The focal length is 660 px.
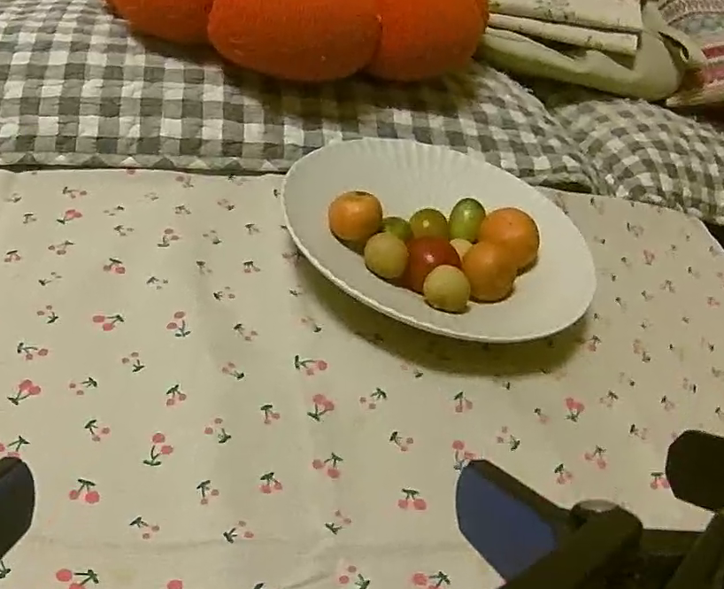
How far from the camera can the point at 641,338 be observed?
44.1cm

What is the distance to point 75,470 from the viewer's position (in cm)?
27.1

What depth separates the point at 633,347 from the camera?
0.430 m

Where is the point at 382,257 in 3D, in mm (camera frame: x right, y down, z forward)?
(13, -22, 397)

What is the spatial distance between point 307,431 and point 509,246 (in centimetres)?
18.7

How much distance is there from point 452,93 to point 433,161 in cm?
11.2

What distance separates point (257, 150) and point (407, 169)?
113 millimetres

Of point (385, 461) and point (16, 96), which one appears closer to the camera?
point (385, 461)

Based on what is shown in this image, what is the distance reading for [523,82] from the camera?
76.3 cm

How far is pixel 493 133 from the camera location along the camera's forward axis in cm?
55.4

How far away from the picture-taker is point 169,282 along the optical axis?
372 millimetres

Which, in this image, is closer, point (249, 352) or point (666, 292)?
point (249, 352)

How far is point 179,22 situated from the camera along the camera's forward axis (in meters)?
0.460

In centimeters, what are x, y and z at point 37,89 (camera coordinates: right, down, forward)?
(-23.7, -15.7, 43.5)

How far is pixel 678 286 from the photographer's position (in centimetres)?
50.0

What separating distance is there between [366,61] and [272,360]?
0.266 metres

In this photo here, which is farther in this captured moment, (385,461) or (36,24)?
(36,24)
